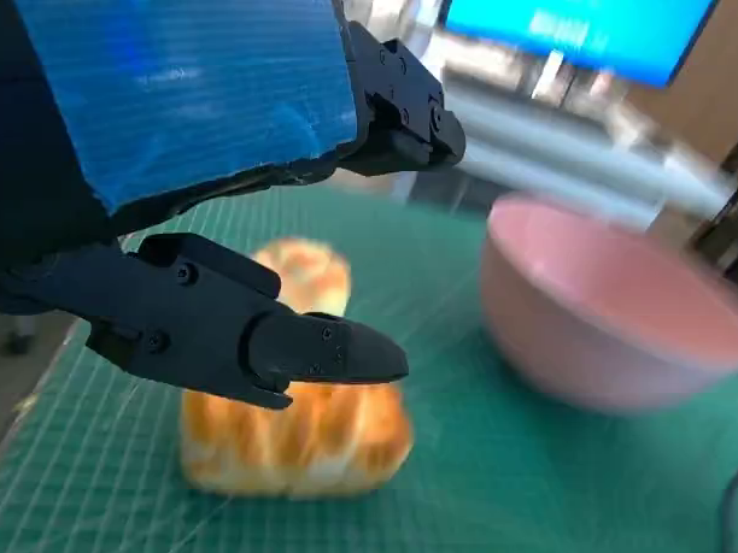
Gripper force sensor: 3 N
Give the depth of the bun at <306, 271> relative to the camera.
Answer: 309 millimeters
Is it more than 300 millimeters from the camera to the loaf at <300, 440>?
Answer: no
How far back from the lens is the spot at <649, 299>?
Answer: 393 millimeters
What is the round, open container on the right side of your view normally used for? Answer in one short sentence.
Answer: It is a bowl, normally used for holding food or other items.
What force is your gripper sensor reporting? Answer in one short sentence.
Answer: My gripper force sensor is reporting 3 N.
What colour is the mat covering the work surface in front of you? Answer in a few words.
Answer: Green, with grid lines.
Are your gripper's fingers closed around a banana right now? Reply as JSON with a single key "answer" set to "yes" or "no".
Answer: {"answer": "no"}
